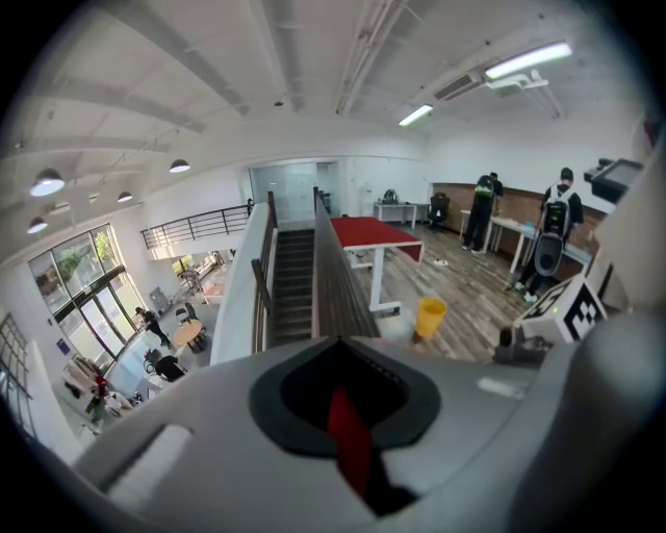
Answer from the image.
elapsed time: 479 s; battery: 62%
(1) Tell me the distance between the camera and the staircase at (290, 286). Tell me briefly.
Solution: Depth: 11 ft.
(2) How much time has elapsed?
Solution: The elapsed time is 479 s.
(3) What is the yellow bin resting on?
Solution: The wood-look floor
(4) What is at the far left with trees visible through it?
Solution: It is a set of tall glass windows and doors.
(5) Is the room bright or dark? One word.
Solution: Bright
